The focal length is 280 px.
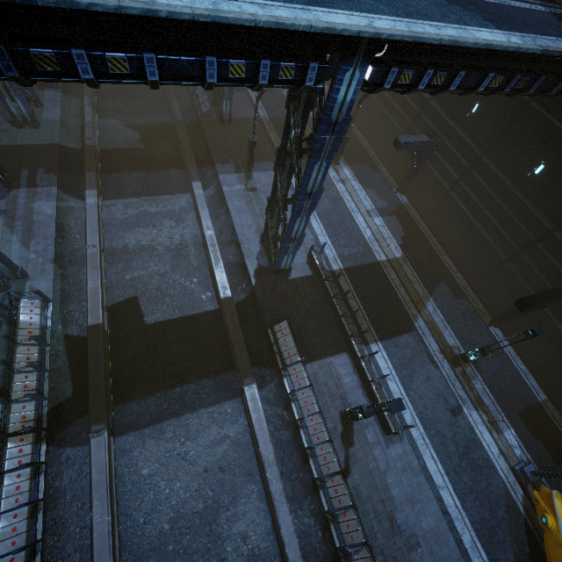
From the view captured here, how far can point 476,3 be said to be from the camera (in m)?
9.96

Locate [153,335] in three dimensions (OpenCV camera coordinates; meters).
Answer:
(-6.86, 2.94, 15.08)

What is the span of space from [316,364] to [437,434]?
22.6ft

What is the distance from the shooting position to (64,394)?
12.6m

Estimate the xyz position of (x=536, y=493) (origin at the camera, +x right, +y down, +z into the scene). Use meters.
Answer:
(11.70, 9.69, 12.84)

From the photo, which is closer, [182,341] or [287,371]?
[287,371]

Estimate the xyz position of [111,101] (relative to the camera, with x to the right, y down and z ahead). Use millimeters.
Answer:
(-14692, -15527, 24297)

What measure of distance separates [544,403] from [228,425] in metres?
17.8

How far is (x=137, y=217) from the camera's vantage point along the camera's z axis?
18.7 m

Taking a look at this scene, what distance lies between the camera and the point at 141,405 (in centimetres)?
1338

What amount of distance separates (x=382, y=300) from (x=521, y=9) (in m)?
13.9

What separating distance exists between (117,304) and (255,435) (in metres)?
10.2

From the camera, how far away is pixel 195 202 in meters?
20.0

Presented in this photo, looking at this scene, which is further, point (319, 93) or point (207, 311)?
point (207, 311)

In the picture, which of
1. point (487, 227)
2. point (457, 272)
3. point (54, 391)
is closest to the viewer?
point (54, 391)

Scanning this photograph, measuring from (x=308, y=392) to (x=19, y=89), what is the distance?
2504 cm

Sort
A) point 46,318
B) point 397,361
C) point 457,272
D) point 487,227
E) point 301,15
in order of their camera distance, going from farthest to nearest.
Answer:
point 457,272, point 487,227, point 397,361, point 46,318, point 301,15

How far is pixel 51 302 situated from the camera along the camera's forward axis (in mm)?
13898

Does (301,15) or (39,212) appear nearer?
(301,15)

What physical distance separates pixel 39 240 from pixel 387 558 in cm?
2253

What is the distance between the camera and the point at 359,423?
1370 centimetres

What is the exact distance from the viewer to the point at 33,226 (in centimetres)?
1584

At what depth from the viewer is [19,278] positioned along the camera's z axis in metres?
14.2
